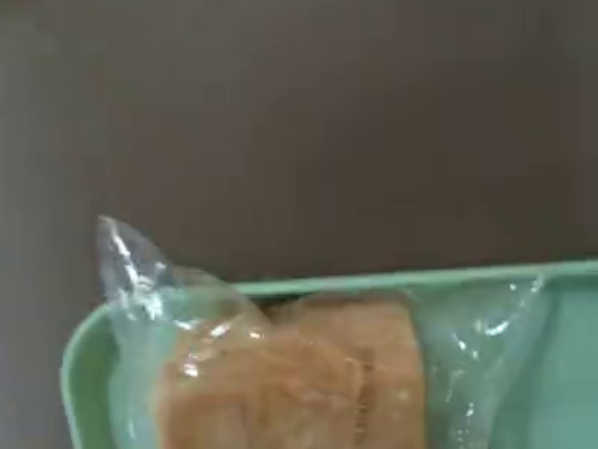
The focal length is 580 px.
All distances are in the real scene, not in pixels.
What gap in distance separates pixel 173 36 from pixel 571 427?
183 millimetres

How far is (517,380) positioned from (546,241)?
1.92 inches

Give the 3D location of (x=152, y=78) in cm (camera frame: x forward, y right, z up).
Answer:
(18.6, -4.4, 4.4)

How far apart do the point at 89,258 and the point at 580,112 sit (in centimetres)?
16.3

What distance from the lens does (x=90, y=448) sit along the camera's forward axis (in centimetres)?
20.0

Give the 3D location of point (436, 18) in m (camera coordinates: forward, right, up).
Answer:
(0.174, 0.041, 0.060)

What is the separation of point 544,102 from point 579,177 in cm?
2.6

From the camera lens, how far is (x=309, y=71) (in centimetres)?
18.0

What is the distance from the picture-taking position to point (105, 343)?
0.649ft

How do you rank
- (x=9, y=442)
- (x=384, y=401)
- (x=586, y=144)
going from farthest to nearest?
1. (x=9, y=442)
2. (x=586, y=144)
3. (x=384, y=401)

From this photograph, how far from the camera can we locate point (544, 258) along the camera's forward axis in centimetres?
18.2

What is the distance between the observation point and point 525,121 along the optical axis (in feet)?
0.576

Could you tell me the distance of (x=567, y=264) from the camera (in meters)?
0.173

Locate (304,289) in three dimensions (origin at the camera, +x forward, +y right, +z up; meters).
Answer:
(0.182, 0.002, -0.021)

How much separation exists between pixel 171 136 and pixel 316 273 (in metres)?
0.063

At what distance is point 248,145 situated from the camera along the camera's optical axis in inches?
7.33

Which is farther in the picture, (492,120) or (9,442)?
(9,442)

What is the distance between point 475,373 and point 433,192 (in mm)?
63

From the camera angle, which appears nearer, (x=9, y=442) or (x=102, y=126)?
(x=102, y=126)

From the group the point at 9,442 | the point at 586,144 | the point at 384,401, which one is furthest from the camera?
the point at 9,442

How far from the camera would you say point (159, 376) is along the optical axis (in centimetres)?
15.7

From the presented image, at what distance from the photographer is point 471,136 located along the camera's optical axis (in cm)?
17.8
